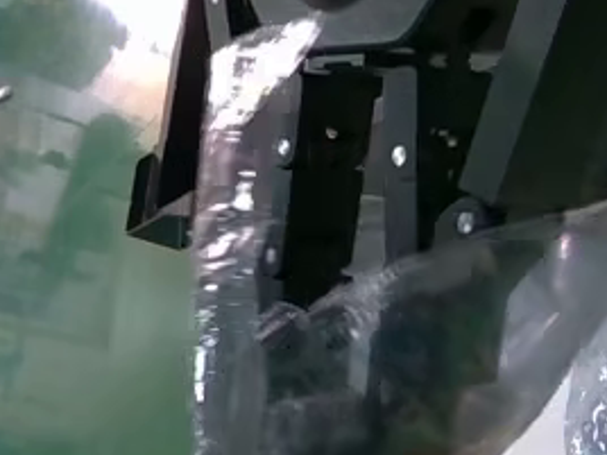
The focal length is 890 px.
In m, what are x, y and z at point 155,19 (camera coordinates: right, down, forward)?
(-0.581, -0.807, 3.492)

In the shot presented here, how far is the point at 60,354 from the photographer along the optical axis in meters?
3.381

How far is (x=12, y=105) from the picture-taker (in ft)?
16.306

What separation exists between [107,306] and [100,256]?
0.269 m

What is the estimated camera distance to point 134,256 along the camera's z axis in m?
3.053

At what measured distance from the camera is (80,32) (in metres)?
4.264

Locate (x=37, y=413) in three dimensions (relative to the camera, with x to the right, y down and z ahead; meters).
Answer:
(-1.063, 0.742, 3.419)

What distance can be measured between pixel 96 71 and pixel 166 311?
159.7 centimetres

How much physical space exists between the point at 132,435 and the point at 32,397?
0.987 meters

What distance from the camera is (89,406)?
3014mm

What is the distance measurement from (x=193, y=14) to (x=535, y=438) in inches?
15.57

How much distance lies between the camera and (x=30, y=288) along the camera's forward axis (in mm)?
3892

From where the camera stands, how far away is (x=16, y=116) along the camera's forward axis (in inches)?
189.98

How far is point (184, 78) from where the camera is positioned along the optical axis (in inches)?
26.03

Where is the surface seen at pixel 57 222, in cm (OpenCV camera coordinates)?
(-108.2, -2.3, 383.9)

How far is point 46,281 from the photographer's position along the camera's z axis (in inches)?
147.10
